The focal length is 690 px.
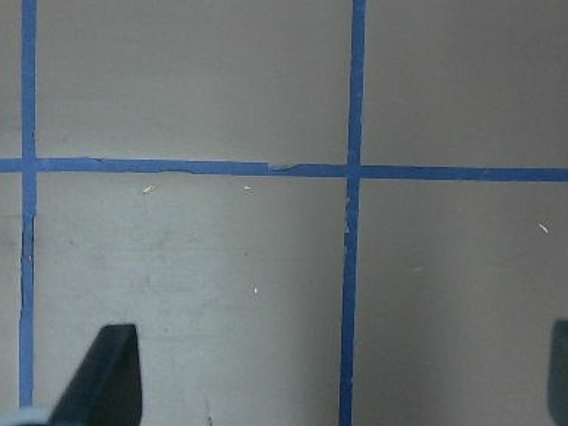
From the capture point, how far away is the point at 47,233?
51.1 centimetres

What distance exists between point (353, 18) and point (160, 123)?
0.535ft

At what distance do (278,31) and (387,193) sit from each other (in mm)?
146

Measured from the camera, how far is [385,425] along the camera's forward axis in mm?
535

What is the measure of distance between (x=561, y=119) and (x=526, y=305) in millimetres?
145

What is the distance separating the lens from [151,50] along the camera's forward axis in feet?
1.634

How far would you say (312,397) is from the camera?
53.1cm

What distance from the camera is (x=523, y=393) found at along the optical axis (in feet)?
1.760

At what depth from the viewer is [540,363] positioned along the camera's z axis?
534 mm

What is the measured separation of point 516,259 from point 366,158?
0.139 m

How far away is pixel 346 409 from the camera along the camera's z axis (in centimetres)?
53.3

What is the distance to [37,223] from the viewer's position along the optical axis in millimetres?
510

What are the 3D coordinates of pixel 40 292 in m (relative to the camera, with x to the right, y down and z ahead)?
(-0.181, 0.058, 0.515)

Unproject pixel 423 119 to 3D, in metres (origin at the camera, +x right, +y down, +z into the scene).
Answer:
(0.105, -0.070, 0.510)

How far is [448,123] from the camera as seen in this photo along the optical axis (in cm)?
51.1

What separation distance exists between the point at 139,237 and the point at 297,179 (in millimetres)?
125

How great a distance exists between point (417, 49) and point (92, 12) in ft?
0.790

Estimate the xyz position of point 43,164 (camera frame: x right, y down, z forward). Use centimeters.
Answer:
(-17.7, -3.6, 50.5)
